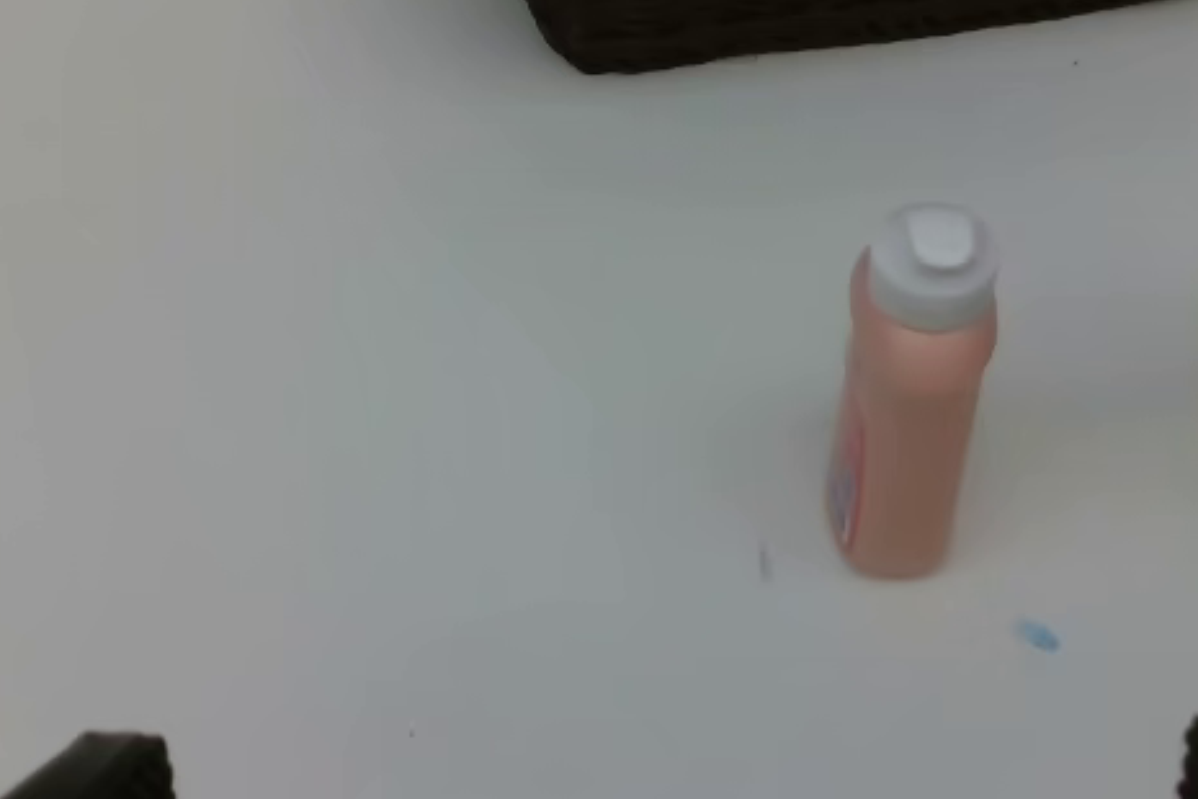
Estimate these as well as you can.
> Does the width of the pink bottle exceed 5 cm?
No
> Is it left or right that the pink bottle needs to move in order to be horizontally centred in the image?
Left
